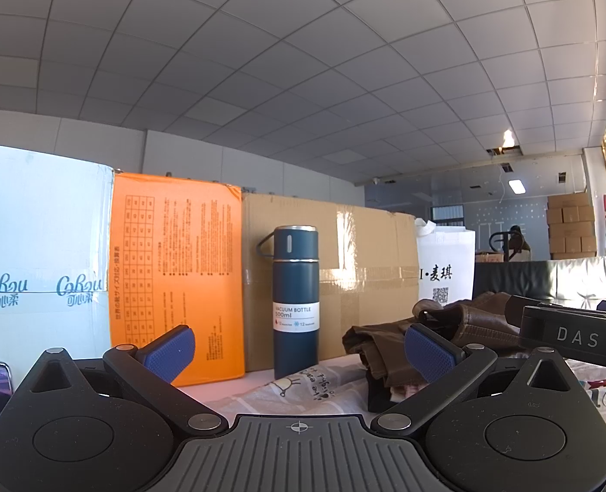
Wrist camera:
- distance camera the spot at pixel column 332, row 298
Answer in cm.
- 55 centimetres
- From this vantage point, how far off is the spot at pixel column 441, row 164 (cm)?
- 497 centimetres
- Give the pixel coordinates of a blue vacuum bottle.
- column 295, row 301
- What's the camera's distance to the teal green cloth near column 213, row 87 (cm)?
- can't see any teal green cloth
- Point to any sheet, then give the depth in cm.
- column 300, row 388, 37 centimetres
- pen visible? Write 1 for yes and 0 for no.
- 0
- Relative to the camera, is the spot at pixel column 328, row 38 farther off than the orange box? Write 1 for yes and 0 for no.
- 1
